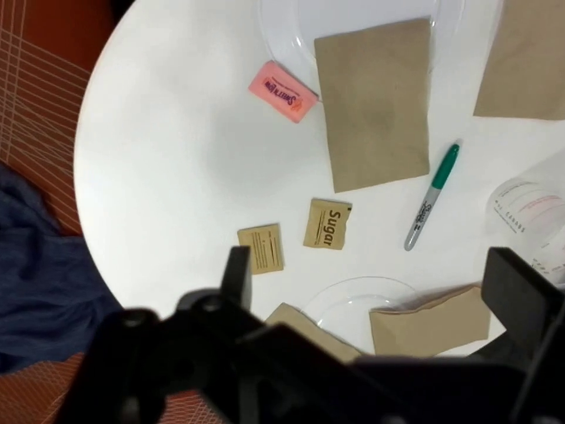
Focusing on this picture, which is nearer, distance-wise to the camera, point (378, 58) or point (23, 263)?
point (378, 58)

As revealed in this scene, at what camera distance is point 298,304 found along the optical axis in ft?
1.805

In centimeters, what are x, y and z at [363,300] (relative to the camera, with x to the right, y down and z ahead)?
(10.4, 11.3, 55.3)

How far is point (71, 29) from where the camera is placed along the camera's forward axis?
2.115ft

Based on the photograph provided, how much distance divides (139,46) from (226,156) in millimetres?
130

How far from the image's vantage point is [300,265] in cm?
52.1

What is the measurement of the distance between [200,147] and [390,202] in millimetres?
218

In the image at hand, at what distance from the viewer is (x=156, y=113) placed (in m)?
0.424

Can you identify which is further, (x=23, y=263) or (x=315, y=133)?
(x=23, y=263)

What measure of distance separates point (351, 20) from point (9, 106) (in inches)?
22.33

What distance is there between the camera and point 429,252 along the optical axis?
52.6cm

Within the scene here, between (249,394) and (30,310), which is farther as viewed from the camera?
(30,310)

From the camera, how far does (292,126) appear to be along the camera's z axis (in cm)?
43.8

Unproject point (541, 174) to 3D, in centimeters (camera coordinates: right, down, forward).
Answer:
(29.2, -4.3, 48.7)

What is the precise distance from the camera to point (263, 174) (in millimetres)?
461

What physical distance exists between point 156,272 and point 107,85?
0.218m

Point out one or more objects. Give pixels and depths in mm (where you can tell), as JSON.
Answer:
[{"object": "clear plate", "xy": [361, 11]}, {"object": "pen", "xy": [431, 198], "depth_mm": 481}, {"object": "brown napkin", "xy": [376, 105], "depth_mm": 431}, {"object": "sugar packet", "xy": [328, 224], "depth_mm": 491}, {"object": "round white table", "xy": [170, 148], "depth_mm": 442}, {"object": "pink packet", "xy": [282, 93], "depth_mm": 421}]

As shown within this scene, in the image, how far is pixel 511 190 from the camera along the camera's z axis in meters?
0.474
